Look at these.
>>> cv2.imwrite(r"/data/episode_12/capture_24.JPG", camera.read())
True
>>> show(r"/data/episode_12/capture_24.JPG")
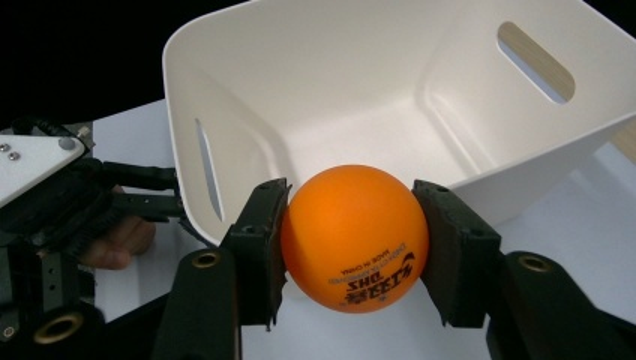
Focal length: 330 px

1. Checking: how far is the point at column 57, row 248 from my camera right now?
20.2 centimetres
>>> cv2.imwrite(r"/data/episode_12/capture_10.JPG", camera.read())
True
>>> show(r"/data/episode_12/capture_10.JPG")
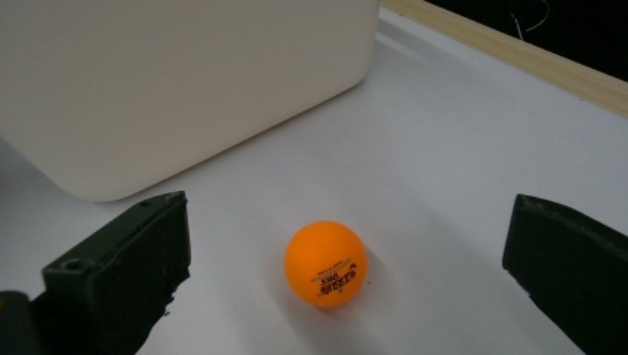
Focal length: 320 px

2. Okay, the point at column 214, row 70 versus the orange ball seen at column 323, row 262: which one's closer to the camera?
The orange ball seen at column 323, row 262
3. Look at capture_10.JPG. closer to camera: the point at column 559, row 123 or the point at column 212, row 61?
The point at column 212, row 61
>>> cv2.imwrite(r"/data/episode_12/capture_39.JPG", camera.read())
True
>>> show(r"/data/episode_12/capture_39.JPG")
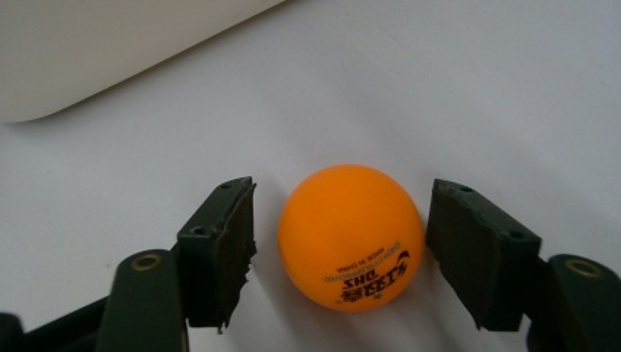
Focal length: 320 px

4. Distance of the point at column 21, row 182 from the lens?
12.6 centimetres
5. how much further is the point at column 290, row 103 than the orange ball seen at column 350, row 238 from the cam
6.3 centimetres
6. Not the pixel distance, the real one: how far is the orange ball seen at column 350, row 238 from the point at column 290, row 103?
8.0 centimetres
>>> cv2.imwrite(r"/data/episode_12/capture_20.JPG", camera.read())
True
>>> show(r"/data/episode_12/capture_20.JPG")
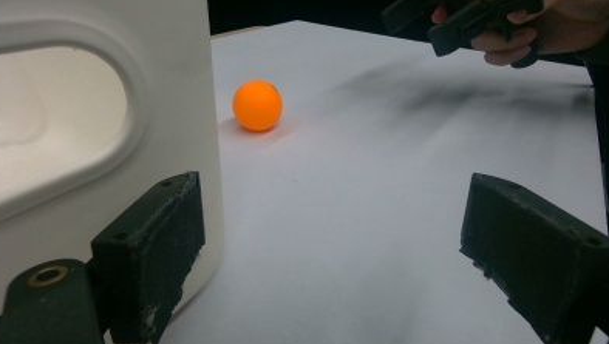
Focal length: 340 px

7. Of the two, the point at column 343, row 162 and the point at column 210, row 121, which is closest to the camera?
The point at column 210, row 121
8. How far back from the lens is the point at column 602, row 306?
6.4 centimetres
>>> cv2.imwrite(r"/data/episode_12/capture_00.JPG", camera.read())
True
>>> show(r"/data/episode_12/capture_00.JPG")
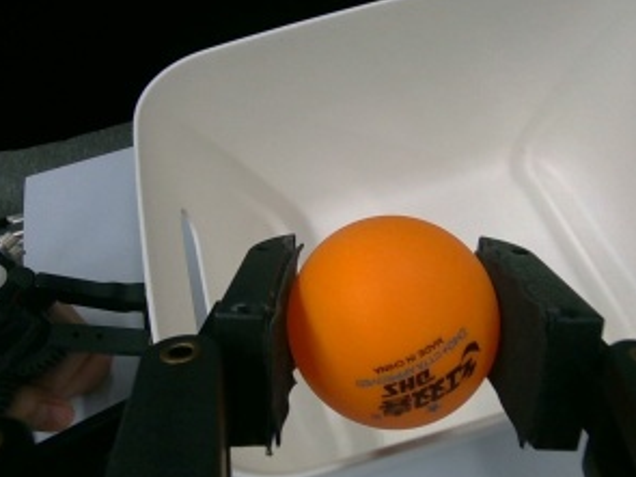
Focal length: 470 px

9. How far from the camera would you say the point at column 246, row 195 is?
29.2 centimetres
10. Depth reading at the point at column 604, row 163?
28.1 centimetres
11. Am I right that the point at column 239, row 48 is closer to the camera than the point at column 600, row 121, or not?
Yes
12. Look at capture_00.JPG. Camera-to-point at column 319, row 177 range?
30.3 centimetres
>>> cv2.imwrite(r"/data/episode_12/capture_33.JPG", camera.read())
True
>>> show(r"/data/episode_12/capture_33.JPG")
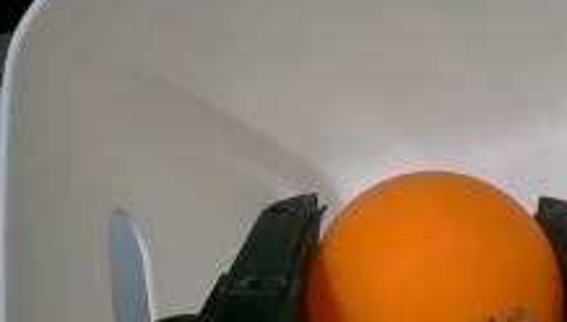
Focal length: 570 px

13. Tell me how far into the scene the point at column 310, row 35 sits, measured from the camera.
18.8 centimetres
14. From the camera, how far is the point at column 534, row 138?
25.2 centimetres
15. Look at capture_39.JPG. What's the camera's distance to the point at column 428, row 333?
9.6 centimetres
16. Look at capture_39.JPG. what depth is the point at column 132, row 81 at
14.6 centimetres
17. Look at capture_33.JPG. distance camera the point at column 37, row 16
14.4 centimetres
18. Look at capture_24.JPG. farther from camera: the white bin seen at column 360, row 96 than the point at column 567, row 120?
Yes
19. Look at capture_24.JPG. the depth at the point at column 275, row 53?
26.6 centimetres
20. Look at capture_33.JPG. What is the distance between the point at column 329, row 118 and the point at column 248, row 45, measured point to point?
5.5 centimetres
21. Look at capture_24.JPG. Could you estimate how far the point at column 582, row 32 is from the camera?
20.4 centimetres
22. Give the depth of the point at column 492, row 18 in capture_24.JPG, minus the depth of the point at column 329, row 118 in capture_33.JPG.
3.6 centimetres
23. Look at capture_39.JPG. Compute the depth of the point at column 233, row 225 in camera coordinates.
7.4 centimetres
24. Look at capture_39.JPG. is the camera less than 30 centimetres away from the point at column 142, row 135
Yes
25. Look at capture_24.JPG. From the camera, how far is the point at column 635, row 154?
33.5 centimetres
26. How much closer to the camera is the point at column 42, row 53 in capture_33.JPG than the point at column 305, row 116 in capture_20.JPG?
16.3 centimetres
